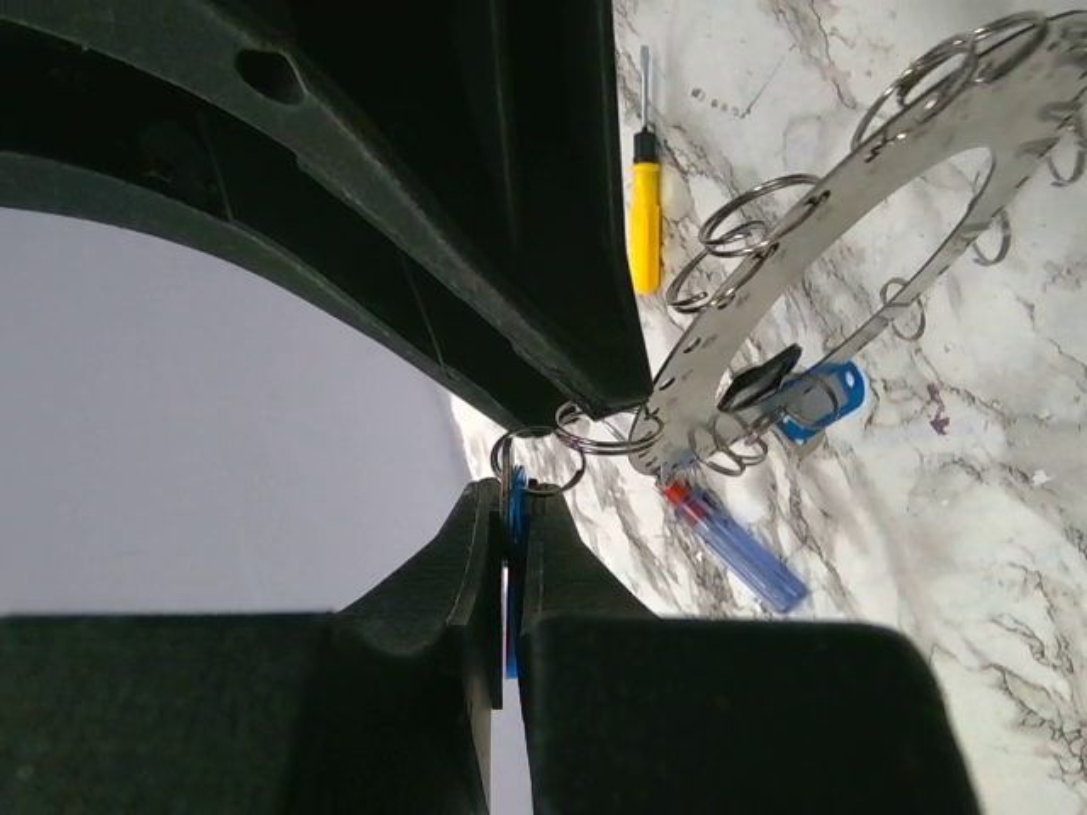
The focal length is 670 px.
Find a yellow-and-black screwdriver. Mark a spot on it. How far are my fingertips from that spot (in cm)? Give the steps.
Where the fingertips would meet: at (518, 500), depth ~ 14.9 cm
Yellow-and-black screwdriver: at (647, 151), depth ~ 41.2 cm
Forward = object depth - fingertip depth = 41.2 - 14.9 = 26.3 cm
Right of the fingertips ~ 6.8 cm
Down from the fingertips ~ -18.3 cm
Total distance = sqrt(forward**2 + right**2 + down**2) = sqrt(26.3**2 + 6.8**2 + (-18.3)**2) = 32.8 cm
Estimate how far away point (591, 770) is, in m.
0.029
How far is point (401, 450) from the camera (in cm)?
71.4
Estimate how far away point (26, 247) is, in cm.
56.9
